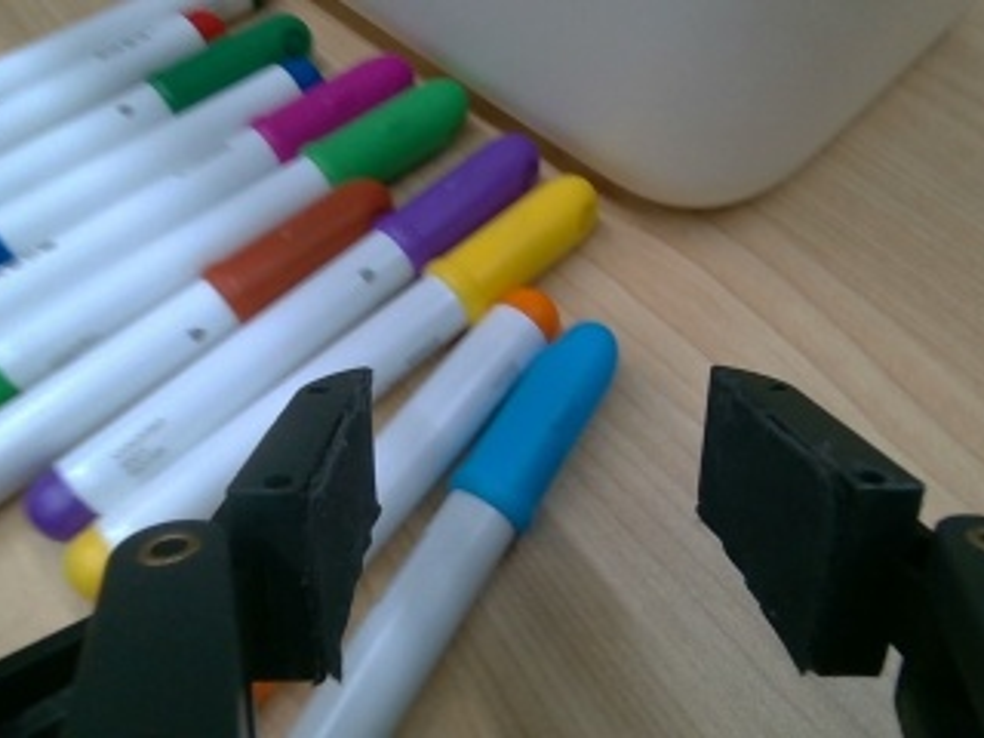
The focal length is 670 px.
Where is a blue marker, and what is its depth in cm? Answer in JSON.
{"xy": [508, 462], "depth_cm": 12.7}
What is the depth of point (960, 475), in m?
0.141
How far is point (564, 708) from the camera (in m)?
0.119
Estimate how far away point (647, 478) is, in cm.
14.0
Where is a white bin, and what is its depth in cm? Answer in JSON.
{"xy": [690, 93], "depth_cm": 13.2}
